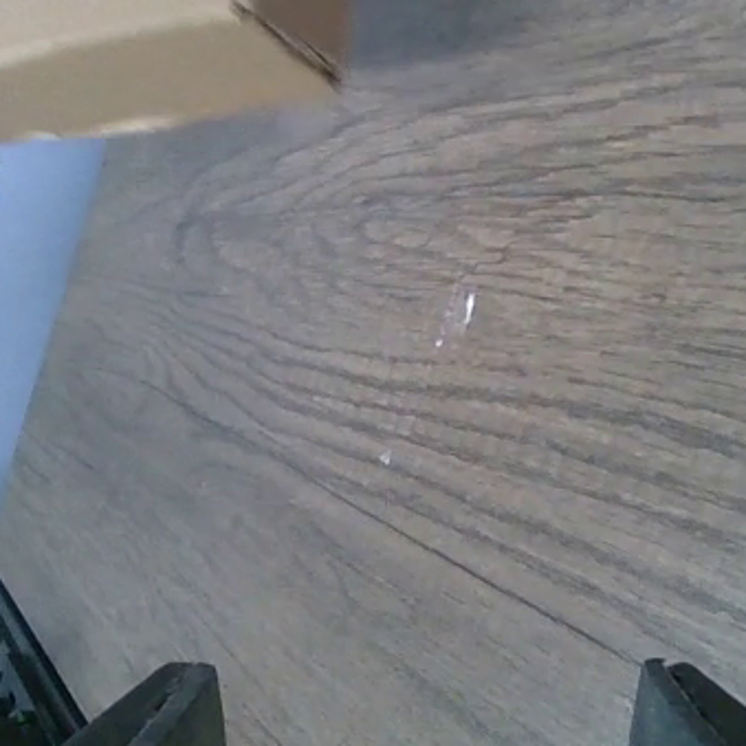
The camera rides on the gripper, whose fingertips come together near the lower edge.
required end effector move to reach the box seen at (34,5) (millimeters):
122 left / 71 up / 218 forward
